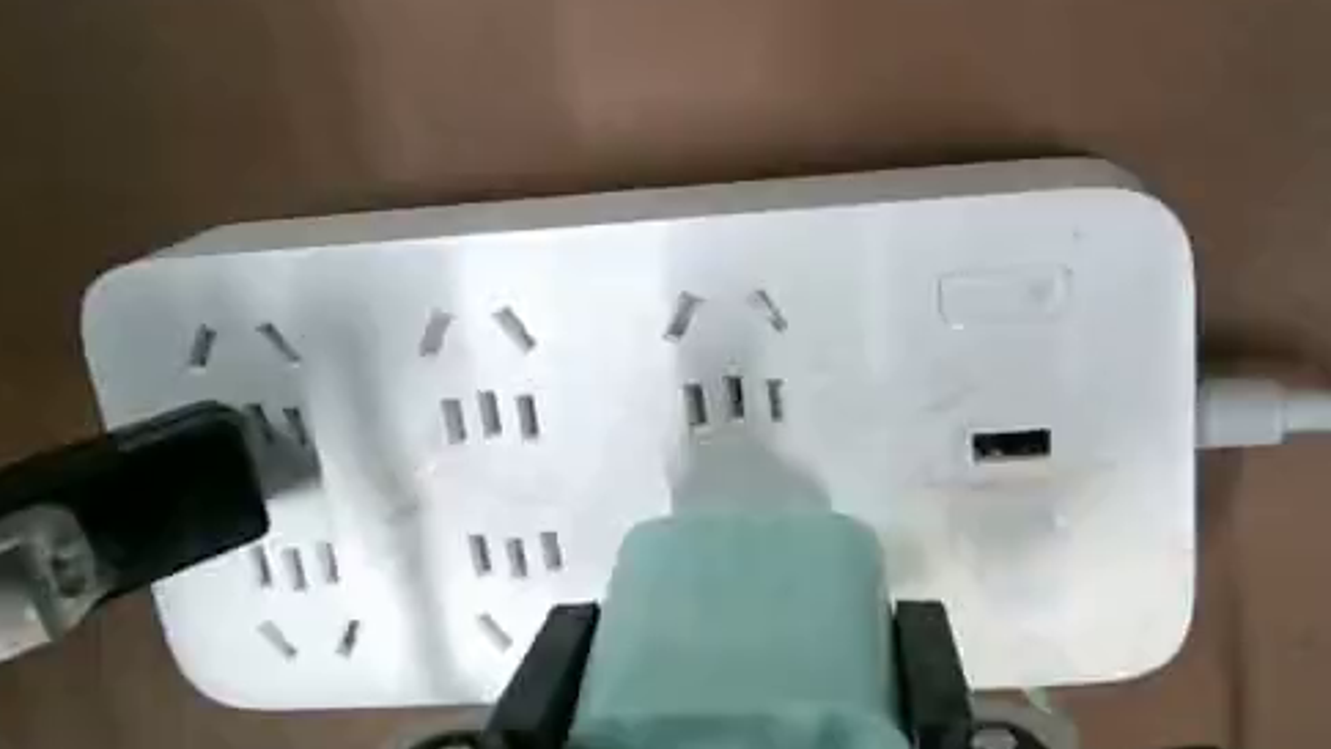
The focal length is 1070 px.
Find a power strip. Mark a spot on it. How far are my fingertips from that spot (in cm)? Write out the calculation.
Where the fingertips would meet: at (754, 645), depth ≈ 15.6 cm
Power strip: at (934, 352), depth ≈ 16.7 cm
Forward = object depth − fingertip depth = 16.7 − 15.6 = 1.1 cm
Right of the fingertips ≈ 2.8 cm
Down from the fingertips ≈ -4.2 cm
Total distance = √(forward² + right² + down²) = √(1.1² + 2.8² + (-4.2)²) = 5.2 cm
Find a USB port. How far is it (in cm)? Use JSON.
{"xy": [994, 445], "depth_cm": 17.1}
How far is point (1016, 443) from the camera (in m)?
0.170
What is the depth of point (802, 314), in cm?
16.7
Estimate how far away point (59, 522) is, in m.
0.148
